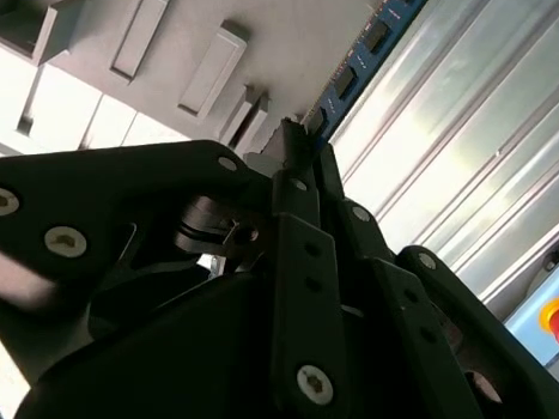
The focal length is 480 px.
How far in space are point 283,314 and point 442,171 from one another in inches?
10.56

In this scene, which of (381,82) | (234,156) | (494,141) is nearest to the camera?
(234,156)

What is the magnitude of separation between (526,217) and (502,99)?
0.095m

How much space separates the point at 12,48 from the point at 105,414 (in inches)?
9.15

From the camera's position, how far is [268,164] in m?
0.140

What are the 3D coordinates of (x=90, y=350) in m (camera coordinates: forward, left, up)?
(0.065, 0.026, -0.019)

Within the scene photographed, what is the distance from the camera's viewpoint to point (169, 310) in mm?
76

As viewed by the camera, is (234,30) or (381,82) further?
(381,82)

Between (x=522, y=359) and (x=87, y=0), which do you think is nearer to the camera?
(x=522, y=359)

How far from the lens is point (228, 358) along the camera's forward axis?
73 mm

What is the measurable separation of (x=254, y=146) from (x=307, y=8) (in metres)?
0.089

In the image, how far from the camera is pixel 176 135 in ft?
0.996

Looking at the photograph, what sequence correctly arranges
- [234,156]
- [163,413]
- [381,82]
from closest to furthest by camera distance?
[163,413], [234,156], [381,82]

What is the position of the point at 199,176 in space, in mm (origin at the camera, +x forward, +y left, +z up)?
(106, 18, 7)

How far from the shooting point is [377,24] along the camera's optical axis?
0.476 ft

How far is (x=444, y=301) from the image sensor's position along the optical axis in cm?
11.7

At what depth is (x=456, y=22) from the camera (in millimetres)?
266

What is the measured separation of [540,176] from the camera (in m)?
0.321

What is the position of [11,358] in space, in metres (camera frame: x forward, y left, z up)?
(0.066, 0.037, -0.021)

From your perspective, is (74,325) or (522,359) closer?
(74,325)

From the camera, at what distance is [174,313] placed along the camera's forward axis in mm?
75

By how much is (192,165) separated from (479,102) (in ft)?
0.788

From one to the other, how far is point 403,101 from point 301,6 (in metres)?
0.086
